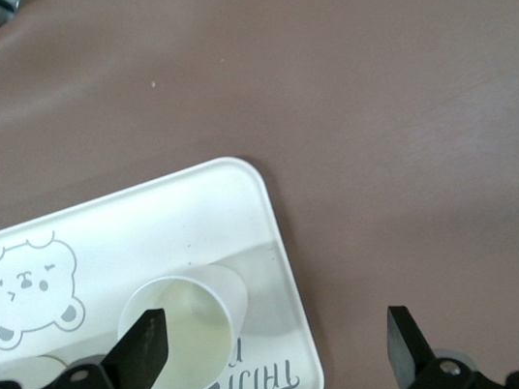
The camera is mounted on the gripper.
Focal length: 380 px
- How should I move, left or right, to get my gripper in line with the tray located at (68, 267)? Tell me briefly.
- Left.
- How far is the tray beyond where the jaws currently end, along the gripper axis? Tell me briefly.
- Close to 0.16 m.
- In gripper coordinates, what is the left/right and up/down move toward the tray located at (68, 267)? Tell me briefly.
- It's 0.19 m to the left and 0.04 m down.
